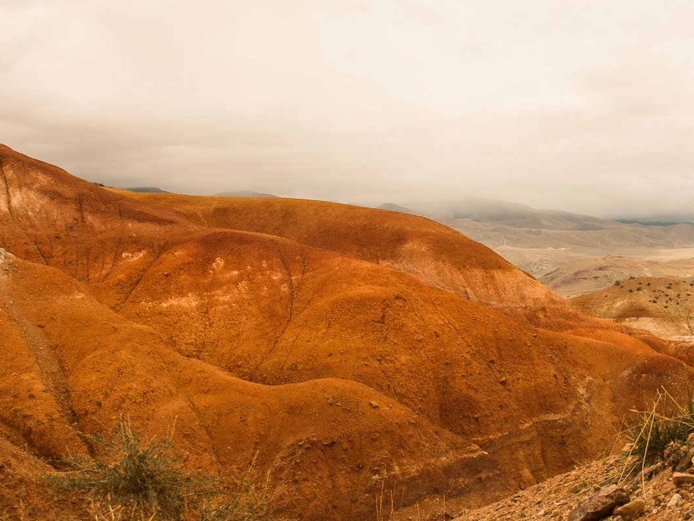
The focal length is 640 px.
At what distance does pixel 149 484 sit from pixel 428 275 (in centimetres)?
4306

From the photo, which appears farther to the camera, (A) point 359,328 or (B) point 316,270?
(B) point 316,270

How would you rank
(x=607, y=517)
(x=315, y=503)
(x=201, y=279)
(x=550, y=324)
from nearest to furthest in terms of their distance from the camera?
(x=607, y=517) → (x=315, y=503) → (x=201, y=279) → (x=550, y=324)

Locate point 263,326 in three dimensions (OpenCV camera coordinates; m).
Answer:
(-4.45, 3.77, 36.89)

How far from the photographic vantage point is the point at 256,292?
38908mm

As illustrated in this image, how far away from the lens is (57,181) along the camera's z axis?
47.2m

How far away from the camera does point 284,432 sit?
26.7 metres

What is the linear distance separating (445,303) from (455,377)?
20.5 ft

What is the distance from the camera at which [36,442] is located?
82.6ft

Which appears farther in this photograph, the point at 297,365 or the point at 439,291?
the point at 439,291

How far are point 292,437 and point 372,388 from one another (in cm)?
540

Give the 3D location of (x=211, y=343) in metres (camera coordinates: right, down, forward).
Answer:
(-7.07, 4.54, 35.71)

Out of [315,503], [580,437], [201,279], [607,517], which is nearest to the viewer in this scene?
[607,517]

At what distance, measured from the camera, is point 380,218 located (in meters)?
56.9

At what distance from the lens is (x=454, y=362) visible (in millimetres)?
33499

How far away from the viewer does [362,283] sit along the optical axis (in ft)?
124

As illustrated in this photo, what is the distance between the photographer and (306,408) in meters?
27.7

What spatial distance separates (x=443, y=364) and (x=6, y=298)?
810 inches

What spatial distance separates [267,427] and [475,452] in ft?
31.4

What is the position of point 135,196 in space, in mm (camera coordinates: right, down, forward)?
(-16290, -4835, 54625)

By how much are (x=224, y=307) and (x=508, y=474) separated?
60.0ft

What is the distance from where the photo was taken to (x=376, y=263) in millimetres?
46106
